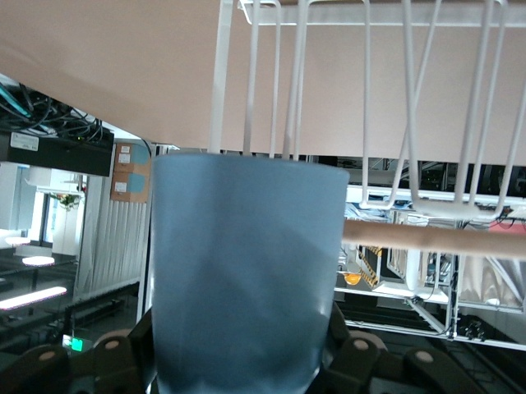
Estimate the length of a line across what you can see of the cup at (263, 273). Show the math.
True span ≈ 6.1 cm
Edge pixels: (154, 273), (335, 273)
Span in pixels = 335 - 154 = 181 px
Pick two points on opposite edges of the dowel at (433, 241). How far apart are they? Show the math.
True span ≈ 1.2 cm
Edge pixels: (433, 251), (435, 227)
Span in pixels = √((435 - 433)² + (251 - 227)²) = 24 px
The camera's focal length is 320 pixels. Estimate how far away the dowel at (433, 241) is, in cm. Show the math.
Depth = focal length · true span / span in pixels = 320 · 1.2 / 24 = 16.0 cm
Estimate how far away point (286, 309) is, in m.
0.10
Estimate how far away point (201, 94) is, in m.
0.47
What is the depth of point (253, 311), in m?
0.09
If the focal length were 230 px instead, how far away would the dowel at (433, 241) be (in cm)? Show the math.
Depth = focal length · true span / span in pixels = 230 · 1.2 / 24 = 11.5 cm
